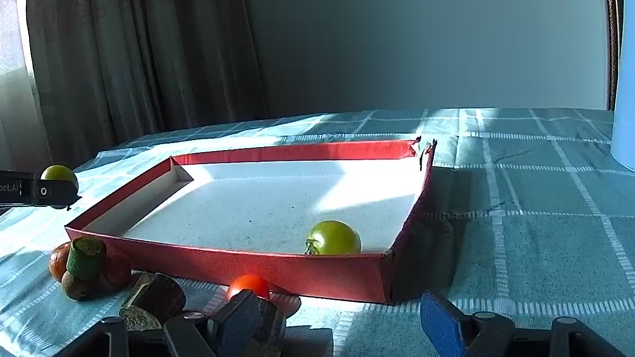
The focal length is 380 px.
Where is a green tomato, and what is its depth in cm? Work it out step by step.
Location: (331, 237)
Opposite edges: (307, 237), (359, 237)
Size in pixels = 359 - 307 = 52 px
True size ≈ 3.3 cm
Depth = focal length * true size / size in pixels = 380 * 3.3 / 52 = 24.1 cm
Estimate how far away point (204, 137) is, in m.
0.68
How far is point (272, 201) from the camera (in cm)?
35.7
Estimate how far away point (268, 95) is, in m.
1.42
